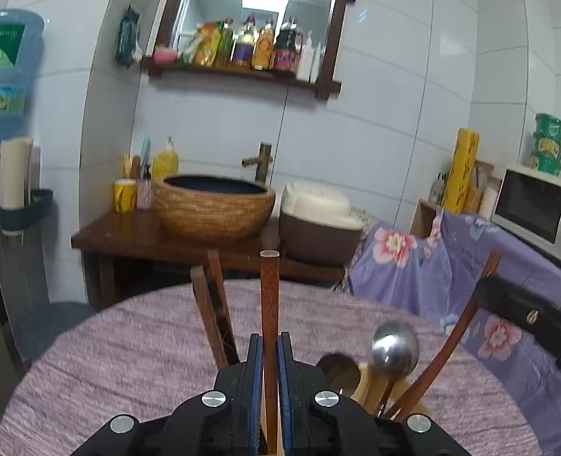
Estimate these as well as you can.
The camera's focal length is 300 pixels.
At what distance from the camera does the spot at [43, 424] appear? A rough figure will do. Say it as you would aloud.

one hundred ninety-four millimetres

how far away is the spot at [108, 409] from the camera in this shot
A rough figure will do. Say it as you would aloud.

two hundred fifty-four millimetres

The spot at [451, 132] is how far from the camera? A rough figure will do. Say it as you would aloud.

one thousand two hundred ten millimetres

